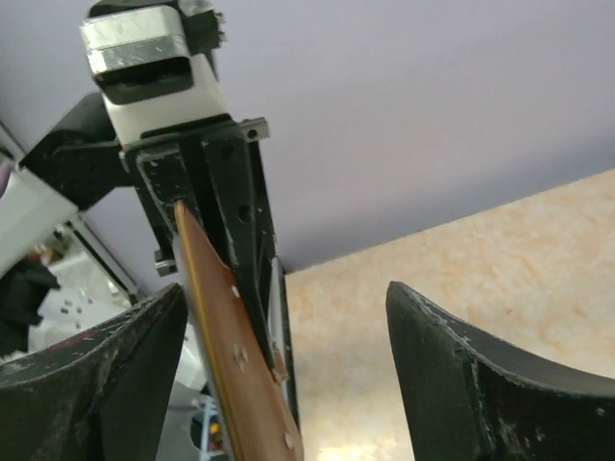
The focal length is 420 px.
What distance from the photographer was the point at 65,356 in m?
0.081

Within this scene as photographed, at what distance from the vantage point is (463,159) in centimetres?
72.4

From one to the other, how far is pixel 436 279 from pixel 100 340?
2.033 feet

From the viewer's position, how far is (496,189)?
0.768 m

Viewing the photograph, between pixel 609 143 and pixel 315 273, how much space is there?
563 millimetres

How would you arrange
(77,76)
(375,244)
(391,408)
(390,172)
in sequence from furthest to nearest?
(375,244)
(390,172)
(77,76)
(391,408)

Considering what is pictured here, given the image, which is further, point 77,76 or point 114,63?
point 77,76

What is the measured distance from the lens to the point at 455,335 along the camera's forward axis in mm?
95

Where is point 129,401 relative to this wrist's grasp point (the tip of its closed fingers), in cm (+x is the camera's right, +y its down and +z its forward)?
(-3.4, 1.8, -5.4)

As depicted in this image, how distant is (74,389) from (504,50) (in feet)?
2.317

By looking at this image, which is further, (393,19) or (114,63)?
(393,19)

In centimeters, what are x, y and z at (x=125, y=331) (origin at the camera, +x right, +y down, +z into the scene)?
(-4.2, 2.4, 9.5)

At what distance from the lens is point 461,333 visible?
97mm

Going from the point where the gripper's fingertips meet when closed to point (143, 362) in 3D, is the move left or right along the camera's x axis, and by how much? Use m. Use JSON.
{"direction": "left", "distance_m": 0.034}

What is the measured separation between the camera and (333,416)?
0.545 m

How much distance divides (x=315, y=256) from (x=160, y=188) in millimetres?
635

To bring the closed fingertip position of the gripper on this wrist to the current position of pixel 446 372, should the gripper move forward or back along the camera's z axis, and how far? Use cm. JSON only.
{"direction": "back", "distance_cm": 5.6}

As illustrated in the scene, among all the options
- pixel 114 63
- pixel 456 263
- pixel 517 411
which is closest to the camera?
pixel 517 411

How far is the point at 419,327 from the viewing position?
0.112 meters

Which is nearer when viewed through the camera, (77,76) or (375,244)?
(77,76)

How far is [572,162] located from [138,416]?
2.764ft

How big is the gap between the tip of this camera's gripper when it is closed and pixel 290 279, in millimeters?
620

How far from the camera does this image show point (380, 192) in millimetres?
752

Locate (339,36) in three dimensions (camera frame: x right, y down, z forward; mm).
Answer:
(45, -274, 588)

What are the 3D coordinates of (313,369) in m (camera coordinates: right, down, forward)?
(0.009, 0.203, 0.607)

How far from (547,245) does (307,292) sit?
385mm

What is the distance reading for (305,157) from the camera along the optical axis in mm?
697
